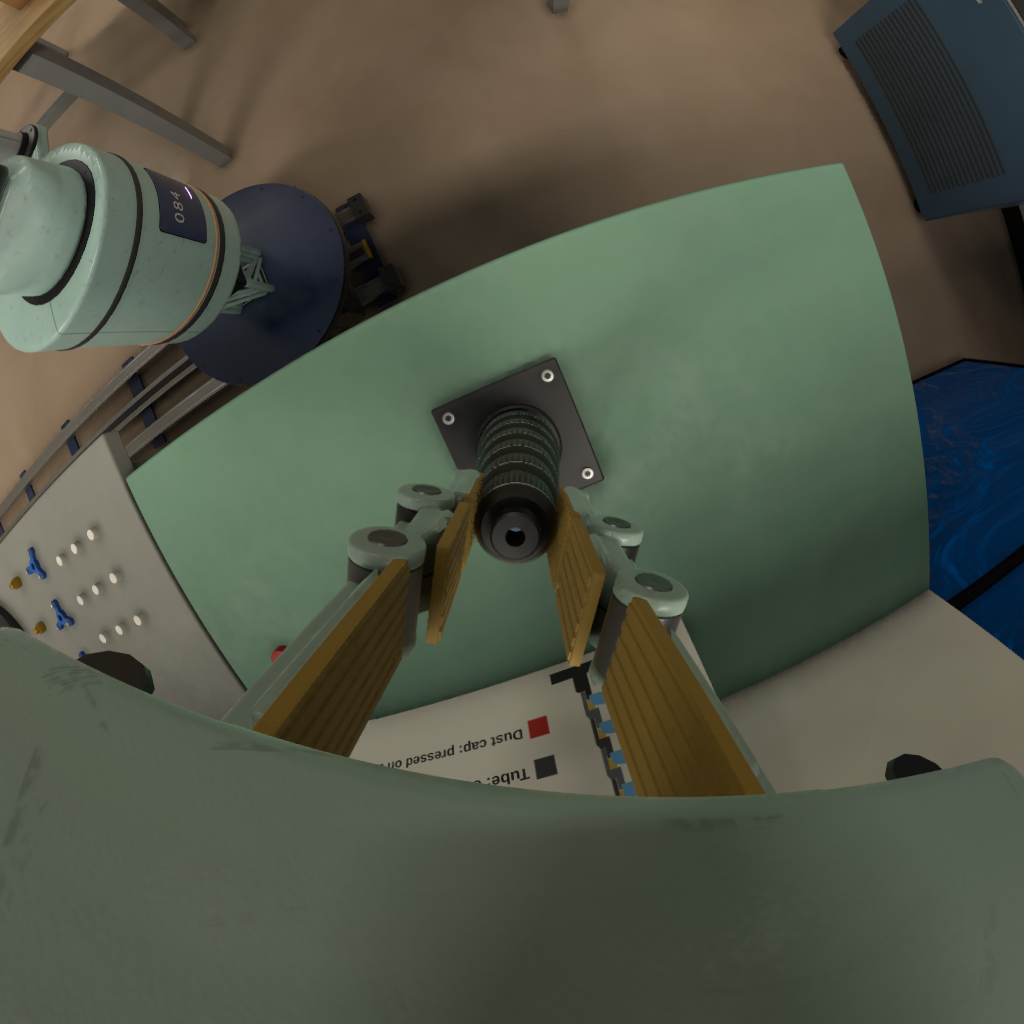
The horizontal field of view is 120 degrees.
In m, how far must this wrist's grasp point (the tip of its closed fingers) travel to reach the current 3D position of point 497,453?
0.068

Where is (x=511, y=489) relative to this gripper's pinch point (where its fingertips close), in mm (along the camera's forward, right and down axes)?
(-4, -2, -17)

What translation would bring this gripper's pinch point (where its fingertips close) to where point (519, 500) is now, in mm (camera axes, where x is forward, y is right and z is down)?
(-6, 2, -12)

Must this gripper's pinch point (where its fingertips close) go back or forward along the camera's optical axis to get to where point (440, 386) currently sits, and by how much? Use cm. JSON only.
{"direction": "forward", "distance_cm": 19.2}

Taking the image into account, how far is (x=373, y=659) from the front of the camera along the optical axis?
0.324 feet

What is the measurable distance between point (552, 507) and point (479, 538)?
0.033m

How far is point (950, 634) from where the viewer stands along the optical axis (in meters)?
0.372

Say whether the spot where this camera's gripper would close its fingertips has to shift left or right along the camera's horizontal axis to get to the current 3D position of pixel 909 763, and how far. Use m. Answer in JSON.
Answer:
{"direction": "right", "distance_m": 0.046}

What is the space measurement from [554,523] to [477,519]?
32mm

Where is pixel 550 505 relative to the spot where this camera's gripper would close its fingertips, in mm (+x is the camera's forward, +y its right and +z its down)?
(-1, 14, -10)

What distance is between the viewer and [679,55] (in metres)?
0.916

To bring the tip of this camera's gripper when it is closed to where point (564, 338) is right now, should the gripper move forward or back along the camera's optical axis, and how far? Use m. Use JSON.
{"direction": "forward", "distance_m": 0.178}

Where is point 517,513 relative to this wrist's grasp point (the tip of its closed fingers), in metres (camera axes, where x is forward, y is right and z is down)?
(-0.013, 0.001, -0.007)

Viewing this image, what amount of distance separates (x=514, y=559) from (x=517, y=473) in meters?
0.043

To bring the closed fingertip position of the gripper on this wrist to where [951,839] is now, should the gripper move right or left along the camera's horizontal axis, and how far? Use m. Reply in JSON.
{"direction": "right", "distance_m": 0.036}

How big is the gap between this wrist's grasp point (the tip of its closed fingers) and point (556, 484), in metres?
0.067

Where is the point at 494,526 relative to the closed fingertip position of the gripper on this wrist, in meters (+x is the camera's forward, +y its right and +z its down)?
(-0.011, -0.008, -0.002)

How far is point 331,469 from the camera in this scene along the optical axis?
415 mm

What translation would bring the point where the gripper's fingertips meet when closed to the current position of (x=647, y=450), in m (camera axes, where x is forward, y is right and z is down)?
(0.205, 0.115, -0.060)

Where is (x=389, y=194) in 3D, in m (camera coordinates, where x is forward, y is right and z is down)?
(1.085, -0.327, -0.848)
